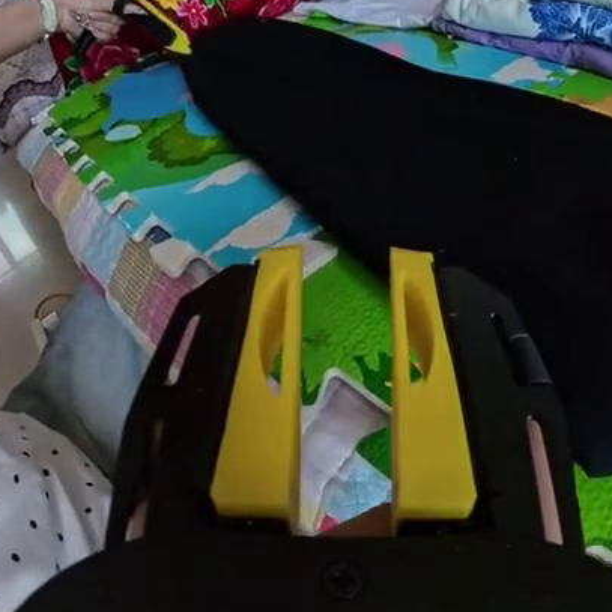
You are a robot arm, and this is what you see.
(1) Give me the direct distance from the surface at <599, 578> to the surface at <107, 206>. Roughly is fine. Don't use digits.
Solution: twenty-four inches
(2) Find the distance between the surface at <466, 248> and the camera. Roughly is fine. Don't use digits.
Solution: thirteen inches
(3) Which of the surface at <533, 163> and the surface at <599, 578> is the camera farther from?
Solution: the surface at <533, 163>
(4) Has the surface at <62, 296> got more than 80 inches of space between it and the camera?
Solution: no
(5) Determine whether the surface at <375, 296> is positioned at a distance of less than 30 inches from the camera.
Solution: yes
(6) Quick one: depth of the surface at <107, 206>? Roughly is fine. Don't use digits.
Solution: twenty-one inches
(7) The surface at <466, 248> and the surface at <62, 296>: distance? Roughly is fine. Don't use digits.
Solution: sixty-three inches
